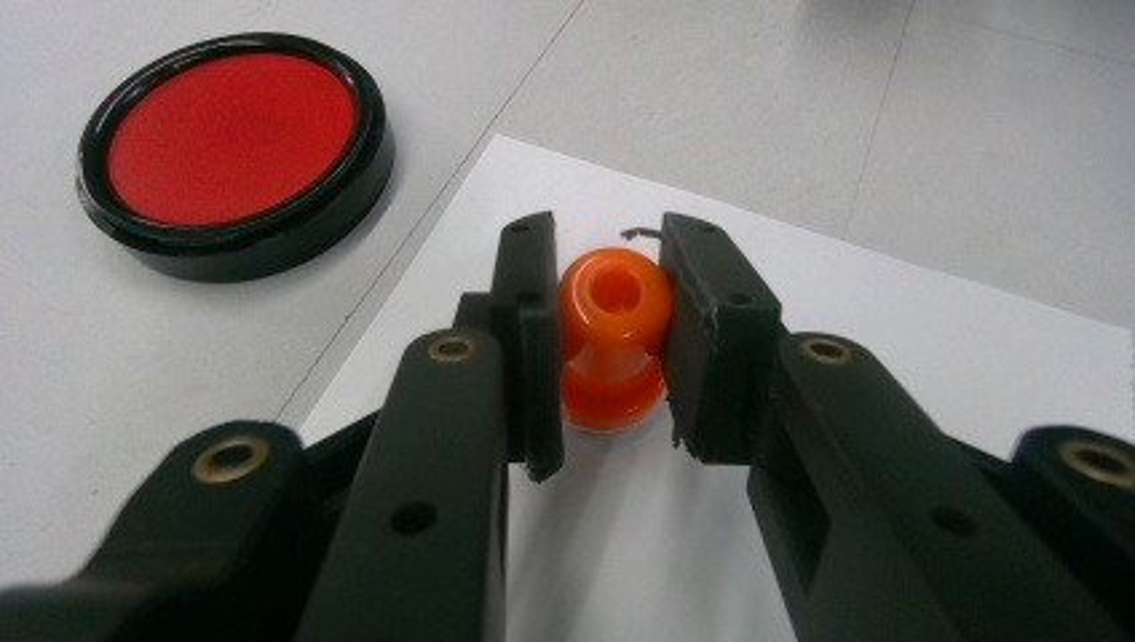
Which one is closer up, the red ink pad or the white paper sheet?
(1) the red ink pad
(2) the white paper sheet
2
